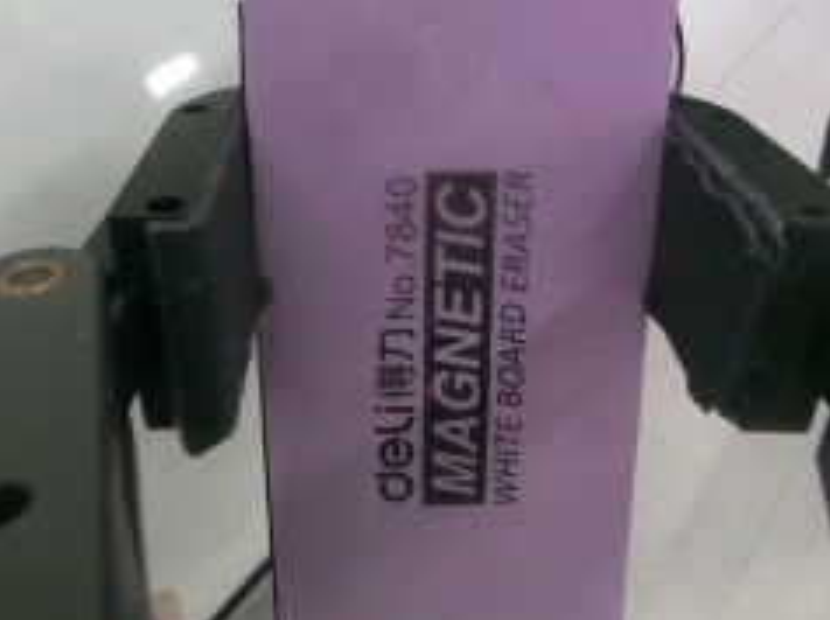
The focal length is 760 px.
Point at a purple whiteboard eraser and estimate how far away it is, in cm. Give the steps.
Position in the image: (457, 15)
Endpoints: (264, 266), (646, 266)
Apparent size = 646 - 264 = 382 px
Actual size ≈ 4.9 cm
Distance = focal length × actual size / apparent size = 760 × 4.9 / 382 = 9.7 cm
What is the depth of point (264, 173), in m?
0.097
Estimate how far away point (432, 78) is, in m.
0.092
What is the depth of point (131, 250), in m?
0.077
